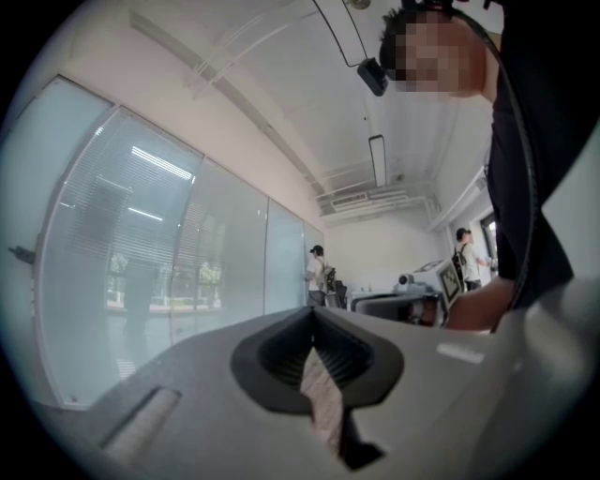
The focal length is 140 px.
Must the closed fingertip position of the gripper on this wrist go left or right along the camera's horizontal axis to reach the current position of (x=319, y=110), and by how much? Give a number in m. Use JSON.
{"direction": "right", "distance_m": 0.218}

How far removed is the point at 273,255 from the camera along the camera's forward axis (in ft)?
6.113

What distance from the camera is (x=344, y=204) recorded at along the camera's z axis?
9.937 feet

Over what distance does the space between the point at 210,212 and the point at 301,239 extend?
166.2 centimetres

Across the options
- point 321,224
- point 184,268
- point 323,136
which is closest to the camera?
point 184,268

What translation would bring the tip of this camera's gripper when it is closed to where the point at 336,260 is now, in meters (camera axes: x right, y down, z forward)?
(0.822, 0.500, 3.385)

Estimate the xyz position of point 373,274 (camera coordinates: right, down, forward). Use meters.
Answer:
(1.569, 0.804, 2.924)

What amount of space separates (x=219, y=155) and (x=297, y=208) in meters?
1.597

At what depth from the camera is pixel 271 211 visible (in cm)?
197.7

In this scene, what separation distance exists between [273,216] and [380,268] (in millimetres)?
2519

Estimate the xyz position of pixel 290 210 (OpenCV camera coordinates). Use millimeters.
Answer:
(-221, -476, 2393)

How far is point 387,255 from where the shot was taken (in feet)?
9.453

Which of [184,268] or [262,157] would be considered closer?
[184,268]

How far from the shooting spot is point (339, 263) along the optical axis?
3.414 meters

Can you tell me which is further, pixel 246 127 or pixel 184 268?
pixel 246 127

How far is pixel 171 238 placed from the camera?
0.856 metres

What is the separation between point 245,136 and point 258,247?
1550mm

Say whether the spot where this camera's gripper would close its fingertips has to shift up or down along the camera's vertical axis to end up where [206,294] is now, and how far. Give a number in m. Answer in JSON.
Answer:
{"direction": "down", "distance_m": 0.430}

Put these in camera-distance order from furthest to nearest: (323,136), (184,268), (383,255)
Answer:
1. (383,255)
2. (323,136)
3. (184,268)

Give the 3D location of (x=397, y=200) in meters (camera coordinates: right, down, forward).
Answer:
(2.024, -0.815, 2.653)

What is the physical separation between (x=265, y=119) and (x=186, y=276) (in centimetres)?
229.1

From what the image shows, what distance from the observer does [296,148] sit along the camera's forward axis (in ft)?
7.238

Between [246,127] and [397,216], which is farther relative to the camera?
[397,216]

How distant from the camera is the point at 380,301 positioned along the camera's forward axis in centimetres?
16.5

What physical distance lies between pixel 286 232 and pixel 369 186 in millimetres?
2323

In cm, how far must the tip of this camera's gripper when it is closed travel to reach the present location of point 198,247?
129.2

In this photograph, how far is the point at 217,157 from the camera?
126.9 centimetres
